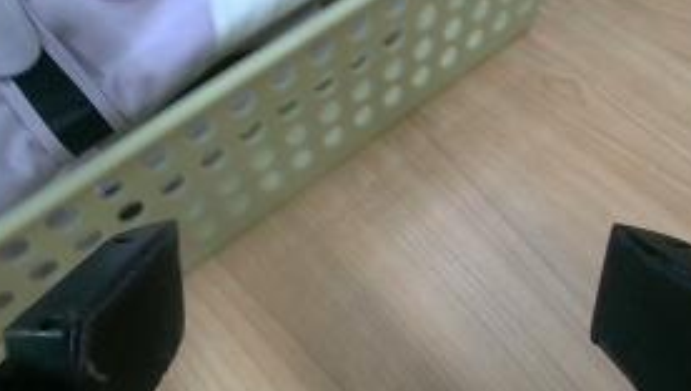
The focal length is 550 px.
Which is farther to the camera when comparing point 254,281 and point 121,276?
point 254,281

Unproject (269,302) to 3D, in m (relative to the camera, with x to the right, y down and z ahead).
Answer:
(-0.029, 0.040, 0.203)

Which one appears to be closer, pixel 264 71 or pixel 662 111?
pixel 264 71

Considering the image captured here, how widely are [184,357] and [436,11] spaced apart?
153 mm

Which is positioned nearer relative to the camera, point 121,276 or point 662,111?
point 121,276

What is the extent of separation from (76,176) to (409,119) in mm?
144

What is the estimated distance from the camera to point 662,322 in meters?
0.077

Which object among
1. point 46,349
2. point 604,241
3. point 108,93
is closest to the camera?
point 46,349

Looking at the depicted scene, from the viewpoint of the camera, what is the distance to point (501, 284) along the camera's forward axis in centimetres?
19.9

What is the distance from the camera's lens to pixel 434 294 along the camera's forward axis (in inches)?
7.86

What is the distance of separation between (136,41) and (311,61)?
0.227ft

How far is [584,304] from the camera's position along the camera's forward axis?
0.632 ft

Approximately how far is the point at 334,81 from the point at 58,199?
0.304 ft

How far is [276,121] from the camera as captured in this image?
179 millimetres

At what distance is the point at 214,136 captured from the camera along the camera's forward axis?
0.164 meters

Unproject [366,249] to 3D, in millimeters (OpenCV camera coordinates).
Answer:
(8, 21, 211)

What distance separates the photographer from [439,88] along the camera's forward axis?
0.797 feet

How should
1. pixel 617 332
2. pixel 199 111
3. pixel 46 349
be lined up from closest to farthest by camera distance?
pixel 46 349 → pixel 617 332 → pixel 199 111

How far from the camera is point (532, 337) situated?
7.42 inches

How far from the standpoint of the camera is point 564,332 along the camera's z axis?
18.8 centimetres

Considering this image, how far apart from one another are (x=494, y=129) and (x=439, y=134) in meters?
0.023

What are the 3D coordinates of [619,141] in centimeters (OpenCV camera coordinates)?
(11.2, -2.2, 22.5)

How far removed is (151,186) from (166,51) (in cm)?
5.6
